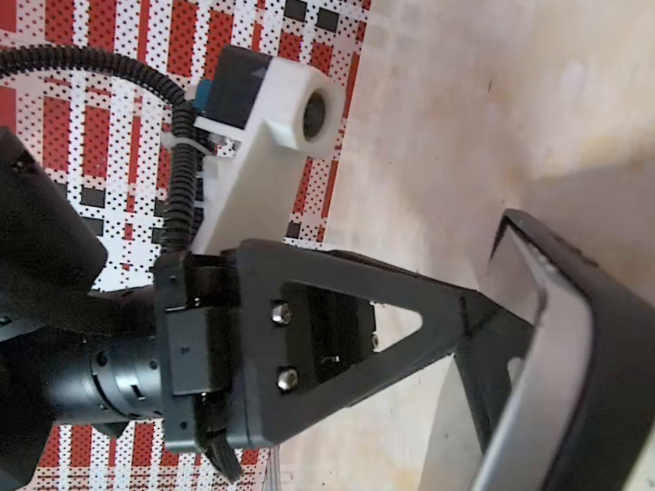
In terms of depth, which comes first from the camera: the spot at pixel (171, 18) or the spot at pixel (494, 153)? the spot at pixel (494, 153)
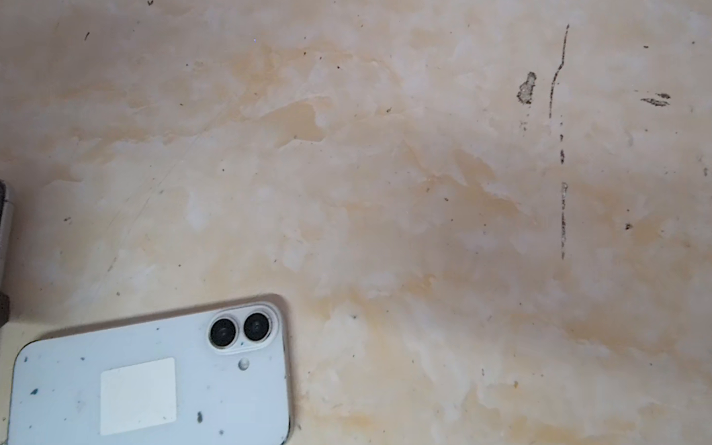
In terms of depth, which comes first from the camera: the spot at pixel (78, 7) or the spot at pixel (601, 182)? the spot at pixel (601, 182)
